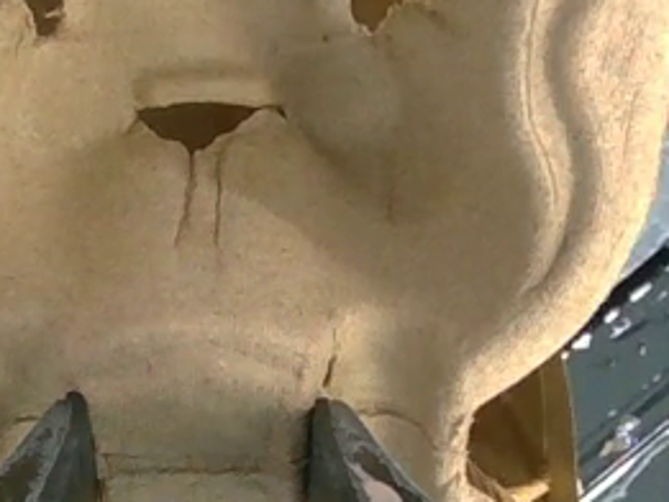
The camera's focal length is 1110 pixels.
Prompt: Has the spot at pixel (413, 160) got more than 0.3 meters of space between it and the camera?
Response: No

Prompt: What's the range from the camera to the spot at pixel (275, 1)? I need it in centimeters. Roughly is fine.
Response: Its depth is about 15 centimeters.

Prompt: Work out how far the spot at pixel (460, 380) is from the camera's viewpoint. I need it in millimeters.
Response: It's roughly 139 millimeters from the lens.

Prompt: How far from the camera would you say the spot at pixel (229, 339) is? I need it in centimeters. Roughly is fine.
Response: The depth is 14 centimeters.

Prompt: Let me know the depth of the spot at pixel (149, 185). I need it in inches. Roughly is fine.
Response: Looks like 6 inches.

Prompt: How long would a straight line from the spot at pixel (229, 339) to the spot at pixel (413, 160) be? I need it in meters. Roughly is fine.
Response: They're about 0.03 meters apart.

